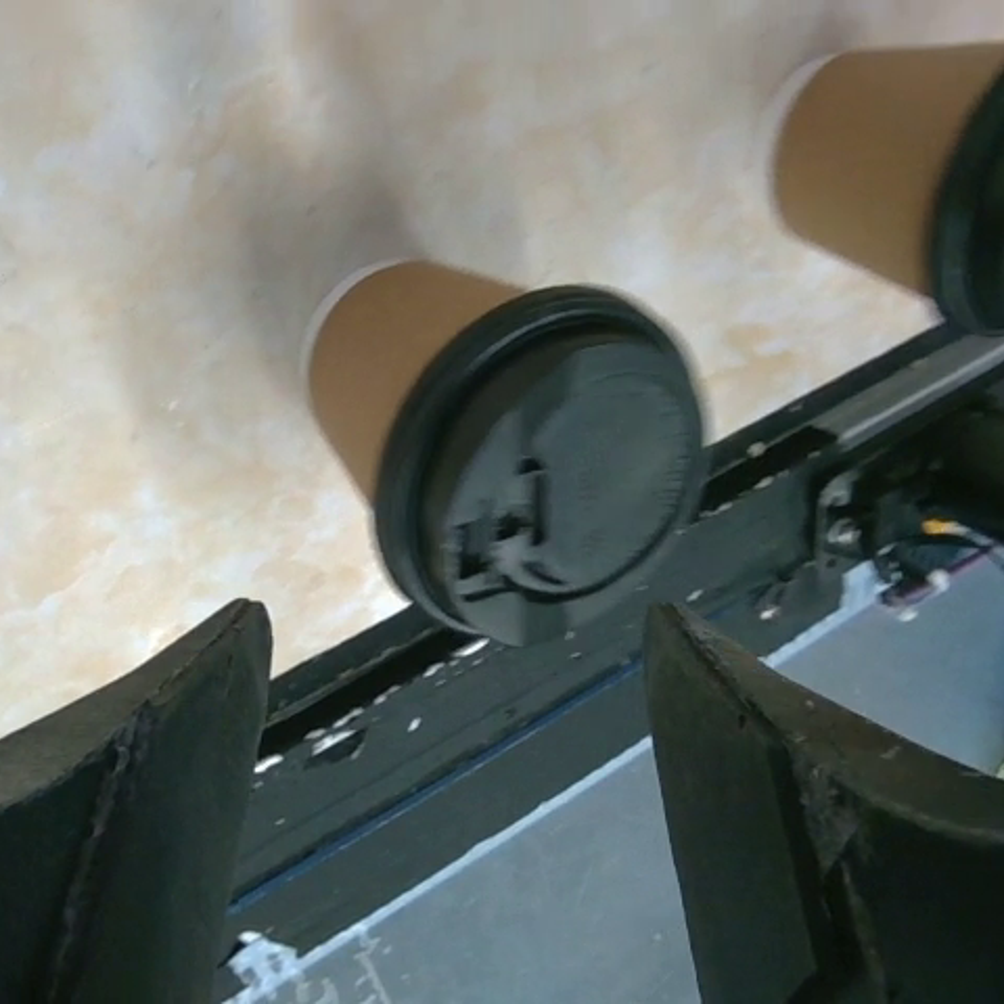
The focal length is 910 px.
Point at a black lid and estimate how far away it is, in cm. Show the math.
Position in the image: (540, 482)
Edge pixels: (433, 613), (650, 321)
Span in pixels = √((650 - 433)² + (613 - 321)²) = 364 px
Physical span ≈ 8.3 cm
Depth = focal length × physical span / span in pixels = 910 × 8.3 / 364 = 20.8 cm
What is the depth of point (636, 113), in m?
0.291
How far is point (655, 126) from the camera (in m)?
0.296
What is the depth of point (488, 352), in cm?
18.9
